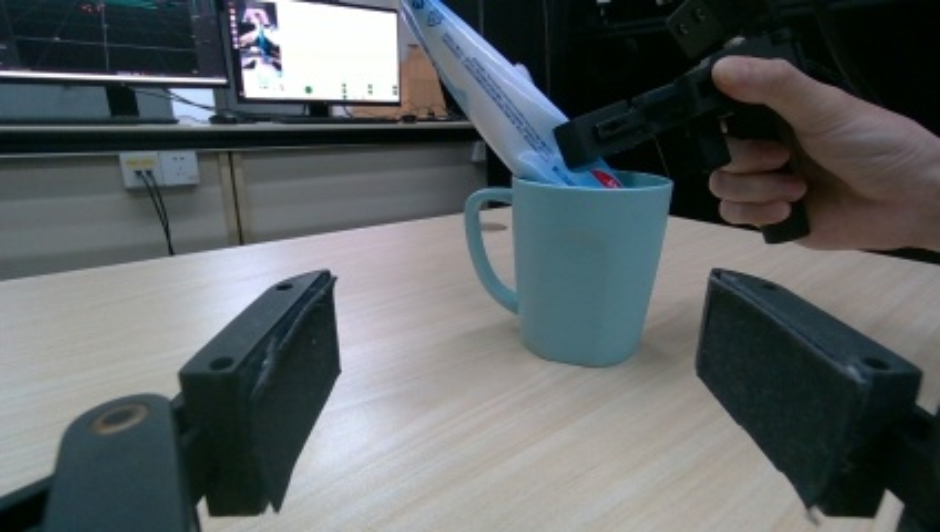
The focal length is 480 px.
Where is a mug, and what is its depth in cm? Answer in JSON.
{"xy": [588, 231], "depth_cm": 24.2}
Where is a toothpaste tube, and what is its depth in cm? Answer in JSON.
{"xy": [506, 107], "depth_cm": 26.7}
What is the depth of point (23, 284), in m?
0.381
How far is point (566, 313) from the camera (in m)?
0.262
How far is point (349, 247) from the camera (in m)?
0.496
